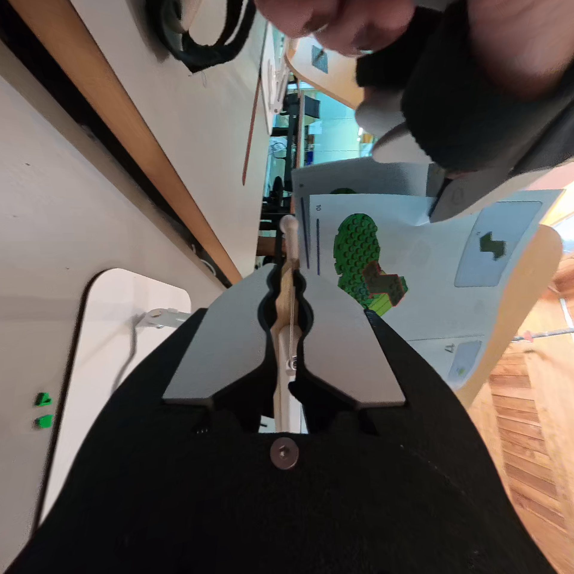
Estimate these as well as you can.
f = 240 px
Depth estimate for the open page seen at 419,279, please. 14.8 cm
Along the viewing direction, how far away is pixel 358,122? 10.6 cm
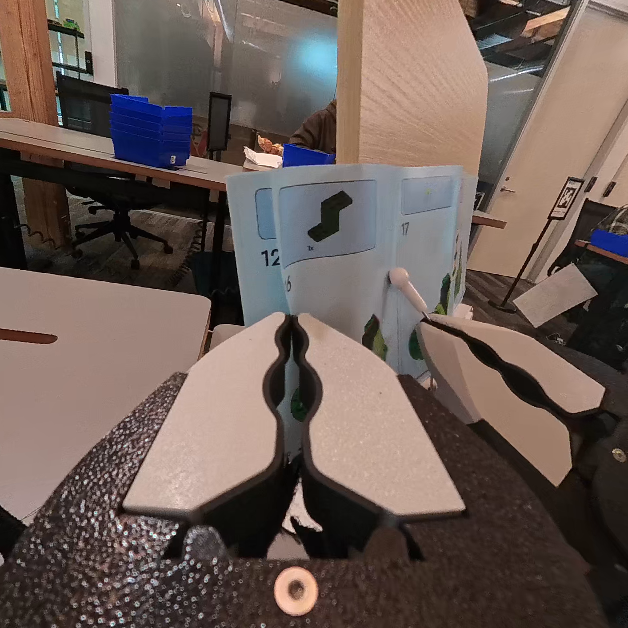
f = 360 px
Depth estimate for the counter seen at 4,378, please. 30.6 cm
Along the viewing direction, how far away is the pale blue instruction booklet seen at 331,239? 13.6 cm
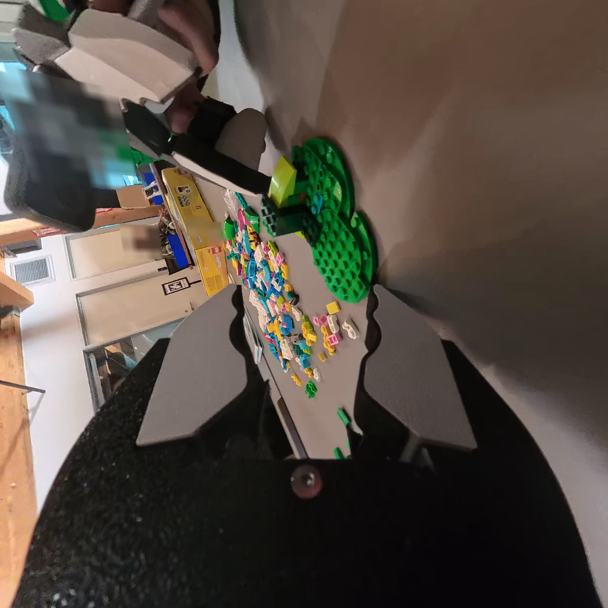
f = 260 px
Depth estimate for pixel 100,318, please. 390.4 cm
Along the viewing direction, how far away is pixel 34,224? 290.3 cm
